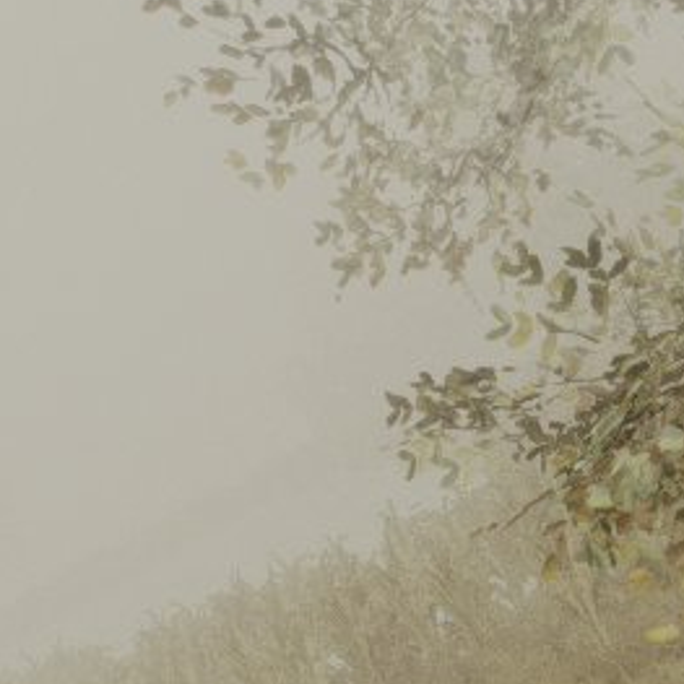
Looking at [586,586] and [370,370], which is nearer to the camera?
[586,586]

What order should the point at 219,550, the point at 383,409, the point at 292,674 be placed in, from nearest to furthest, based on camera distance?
the point at 292,674 < the point at 219,550 < the point at 383,409

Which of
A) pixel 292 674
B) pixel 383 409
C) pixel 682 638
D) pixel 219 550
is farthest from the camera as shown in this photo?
pixel 383 409

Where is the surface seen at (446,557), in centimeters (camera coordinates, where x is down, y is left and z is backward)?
(241, -116, -907)

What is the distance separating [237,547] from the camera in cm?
3371

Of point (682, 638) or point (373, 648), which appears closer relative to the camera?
point (682, 638)

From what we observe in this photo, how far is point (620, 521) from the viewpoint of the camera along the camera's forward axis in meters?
4.49

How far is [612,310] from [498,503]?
16.1m

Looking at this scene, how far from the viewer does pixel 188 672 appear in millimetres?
9490

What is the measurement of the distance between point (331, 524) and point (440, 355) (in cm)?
1509

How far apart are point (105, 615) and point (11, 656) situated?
169 inches

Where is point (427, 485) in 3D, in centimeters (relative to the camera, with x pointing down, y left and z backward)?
(455, -271, -2579)

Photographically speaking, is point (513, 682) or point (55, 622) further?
point (55, 622)

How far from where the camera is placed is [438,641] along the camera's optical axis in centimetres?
905

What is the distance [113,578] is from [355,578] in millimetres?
33415

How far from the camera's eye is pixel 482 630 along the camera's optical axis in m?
9.06
